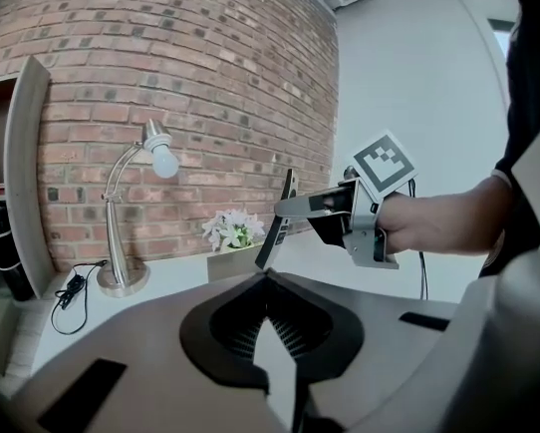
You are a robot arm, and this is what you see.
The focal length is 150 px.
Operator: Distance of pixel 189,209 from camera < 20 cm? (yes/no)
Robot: No.
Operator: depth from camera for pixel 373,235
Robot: 16.3 cm.
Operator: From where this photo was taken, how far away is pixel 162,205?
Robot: 41.7 cm.
